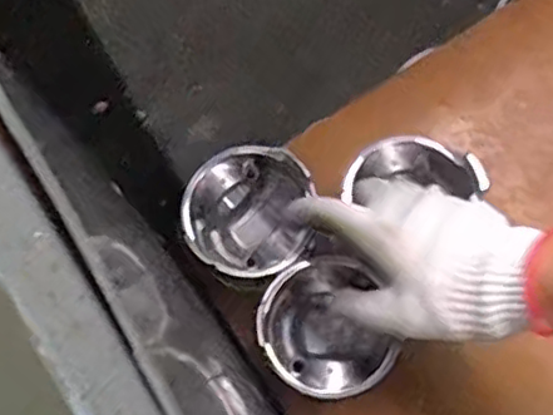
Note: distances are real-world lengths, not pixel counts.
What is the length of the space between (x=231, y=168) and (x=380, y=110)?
136mm

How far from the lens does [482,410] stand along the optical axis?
547mm

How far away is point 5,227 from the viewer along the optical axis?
0.203 meters

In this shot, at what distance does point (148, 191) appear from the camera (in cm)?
59.7

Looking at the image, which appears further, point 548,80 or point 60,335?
point 548,80

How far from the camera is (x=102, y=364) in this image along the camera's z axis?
0.633 feet

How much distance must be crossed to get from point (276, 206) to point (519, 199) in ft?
0.604

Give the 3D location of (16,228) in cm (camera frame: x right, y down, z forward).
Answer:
(-6.9, 0.6, 20.3)

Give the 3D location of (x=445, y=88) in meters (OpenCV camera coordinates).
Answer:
(0.130, -0.092, 0.596)

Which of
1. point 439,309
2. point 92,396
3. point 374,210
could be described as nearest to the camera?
point 92,396

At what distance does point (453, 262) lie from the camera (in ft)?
1.390

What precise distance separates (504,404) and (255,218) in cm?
22.0

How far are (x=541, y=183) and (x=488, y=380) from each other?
0.154 metres

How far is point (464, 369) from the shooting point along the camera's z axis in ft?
1.797

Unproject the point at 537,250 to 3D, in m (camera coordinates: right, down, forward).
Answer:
(0.135, 0.022, 0.402)

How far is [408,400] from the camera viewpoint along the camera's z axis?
0.545 meters

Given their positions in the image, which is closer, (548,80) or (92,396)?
(92,396)

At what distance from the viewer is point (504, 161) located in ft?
1.939

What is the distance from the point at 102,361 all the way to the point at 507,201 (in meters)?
0.450

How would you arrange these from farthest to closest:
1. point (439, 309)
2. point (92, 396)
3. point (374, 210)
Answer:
point (374, 210), point (439, 309), point (92, 396)

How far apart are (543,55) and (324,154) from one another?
18.5 centimetres

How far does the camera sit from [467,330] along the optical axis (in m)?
0.412

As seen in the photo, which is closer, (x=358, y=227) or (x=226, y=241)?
(x=358, y=227)
